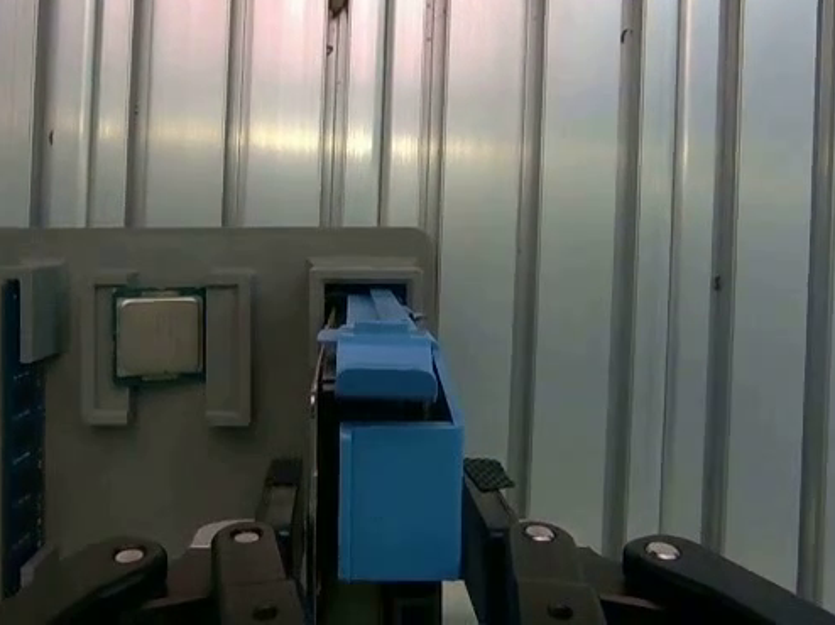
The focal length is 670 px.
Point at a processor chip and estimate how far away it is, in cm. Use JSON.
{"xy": [159, 336], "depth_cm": 25.5}
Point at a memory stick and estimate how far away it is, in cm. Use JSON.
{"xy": [14, 441], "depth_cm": 24.5}
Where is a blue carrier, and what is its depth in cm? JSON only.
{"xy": [394, 456], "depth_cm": 11.2}
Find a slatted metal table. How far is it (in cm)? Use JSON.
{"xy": [614, 239], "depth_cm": 27.3}
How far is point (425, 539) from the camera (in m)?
0.11
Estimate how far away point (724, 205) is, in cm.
27.4
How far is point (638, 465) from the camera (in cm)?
27.1
